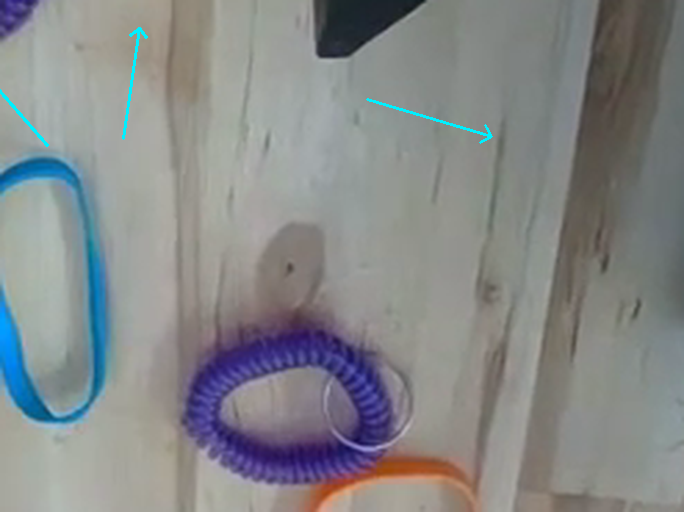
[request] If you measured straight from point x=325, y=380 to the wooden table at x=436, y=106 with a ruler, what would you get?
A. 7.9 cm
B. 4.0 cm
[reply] A
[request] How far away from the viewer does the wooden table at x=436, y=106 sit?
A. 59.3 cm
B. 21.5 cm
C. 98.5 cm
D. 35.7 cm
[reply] B
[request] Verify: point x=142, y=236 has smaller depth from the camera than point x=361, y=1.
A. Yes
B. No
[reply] B
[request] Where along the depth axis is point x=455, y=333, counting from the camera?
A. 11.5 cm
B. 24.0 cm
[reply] B
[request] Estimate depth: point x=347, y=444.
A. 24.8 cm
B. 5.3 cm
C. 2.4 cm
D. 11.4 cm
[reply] A
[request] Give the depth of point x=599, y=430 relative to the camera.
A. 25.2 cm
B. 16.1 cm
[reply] A
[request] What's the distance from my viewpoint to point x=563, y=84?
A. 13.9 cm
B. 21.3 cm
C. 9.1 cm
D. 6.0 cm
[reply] B
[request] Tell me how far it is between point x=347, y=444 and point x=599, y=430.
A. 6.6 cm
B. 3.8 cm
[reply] A
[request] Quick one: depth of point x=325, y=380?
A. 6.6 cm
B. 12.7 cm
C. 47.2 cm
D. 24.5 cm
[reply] D
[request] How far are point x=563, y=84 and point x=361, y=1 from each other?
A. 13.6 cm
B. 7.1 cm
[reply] A
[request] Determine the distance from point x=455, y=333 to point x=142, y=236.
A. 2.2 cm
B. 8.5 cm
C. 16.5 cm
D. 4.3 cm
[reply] B
